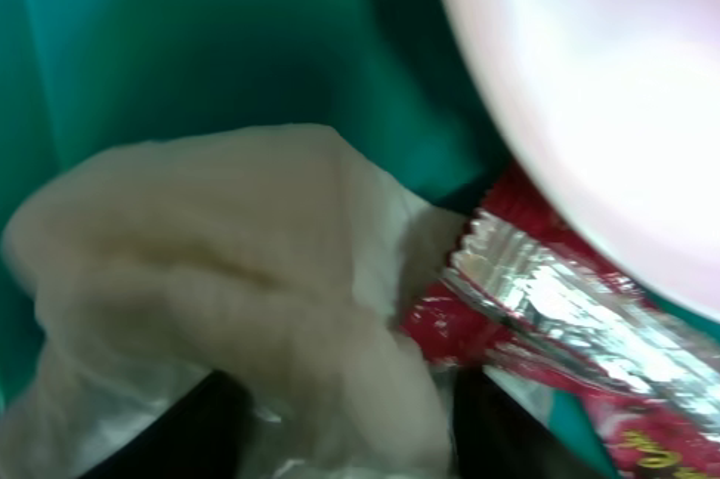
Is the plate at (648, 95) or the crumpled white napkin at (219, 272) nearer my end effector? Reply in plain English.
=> The crumpled white napkin is the nearer one.
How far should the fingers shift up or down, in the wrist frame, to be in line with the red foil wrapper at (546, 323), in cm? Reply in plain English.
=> 1.9 cm up.
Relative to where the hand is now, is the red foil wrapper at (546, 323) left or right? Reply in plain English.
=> Going by the photo, right.
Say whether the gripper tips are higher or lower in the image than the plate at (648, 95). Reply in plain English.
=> The gripper tips are lower in the image.
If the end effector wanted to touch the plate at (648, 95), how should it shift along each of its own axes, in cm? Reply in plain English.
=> Move 4.9 cm right, 5.5 cm up and 0.8 cm forward.
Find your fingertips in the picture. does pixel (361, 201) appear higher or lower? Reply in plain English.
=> Pixel (361, 201) is higher in the picture.
